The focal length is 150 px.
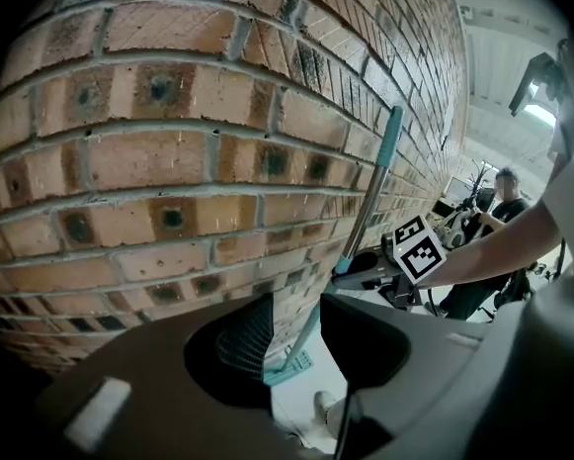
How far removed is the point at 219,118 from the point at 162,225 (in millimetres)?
122

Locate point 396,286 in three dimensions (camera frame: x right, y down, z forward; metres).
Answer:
(0.186, 0.098, 0.210)

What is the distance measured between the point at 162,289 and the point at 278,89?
0.29 meters

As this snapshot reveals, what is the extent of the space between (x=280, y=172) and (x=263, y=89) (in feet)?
0.31

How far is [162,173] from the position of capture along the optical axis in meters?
0.11

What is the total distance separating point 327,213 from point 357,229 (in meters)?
0.09

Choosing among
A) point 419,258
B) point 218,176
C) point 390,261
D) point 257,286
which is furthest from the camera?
point 257,286

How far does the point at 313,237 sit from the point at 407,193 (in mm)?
547

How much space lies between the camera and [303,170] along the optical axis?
0.635 feet

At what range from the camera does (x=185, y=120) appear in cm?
9.6

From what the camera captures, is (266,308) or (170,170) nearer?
(266,308)

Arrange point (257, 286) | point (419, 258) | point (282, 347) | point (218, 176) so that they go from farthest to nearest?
point (282, 347) > point (257, 286) > point (419, 258) > point (218, 176)

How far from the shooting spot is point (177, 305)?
0.659 ft

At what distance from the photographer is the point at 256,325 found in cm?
7.4

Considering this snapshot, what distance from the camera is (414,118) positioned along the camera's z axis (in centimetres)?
26.4

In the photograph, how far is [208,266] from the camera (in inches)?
7.77

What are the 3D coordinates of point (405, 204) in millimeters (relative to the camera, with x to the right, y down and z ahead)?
(569, -121, 591)

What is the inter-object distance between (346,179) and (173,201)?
0.863 feet

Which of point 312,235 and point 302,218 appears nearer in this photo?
point 302,218

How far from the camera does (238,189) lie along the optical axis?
161 mm

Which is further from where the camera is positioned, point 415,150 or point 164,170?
point 415,150

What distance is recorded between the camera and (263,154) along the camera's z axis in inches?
6.03

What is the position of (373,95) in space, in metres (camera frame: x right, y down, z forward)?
(0.142, -0.224, 0.170)
